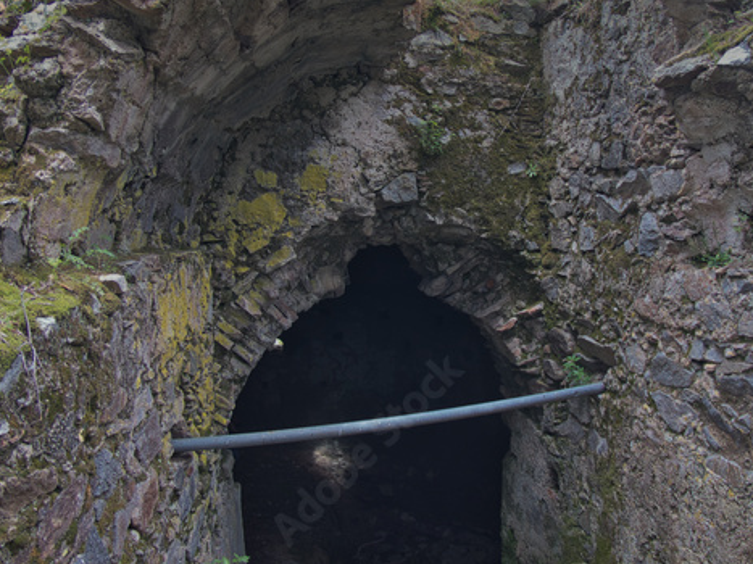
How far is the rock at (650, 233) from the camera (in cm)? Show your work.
Opposite edges: (650, 211), (647, 255)
Real size: about 29.3 cm
Size in the image = sqrt((650 - 647)^2 + (255 - 211)^2) = 44 px
Focal length: about 750 px
Distance from the camera = focal length * real size / size in the image = 750 * 29.3 / 44 = 499.4 cm
